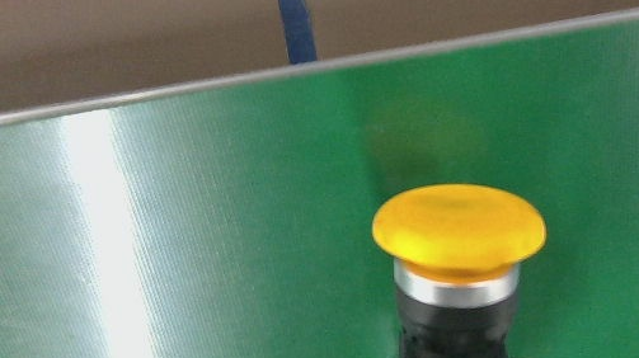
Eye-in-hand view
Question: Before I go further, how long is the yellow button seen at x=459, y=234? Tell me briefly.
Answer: Best guess, 0.04 m.

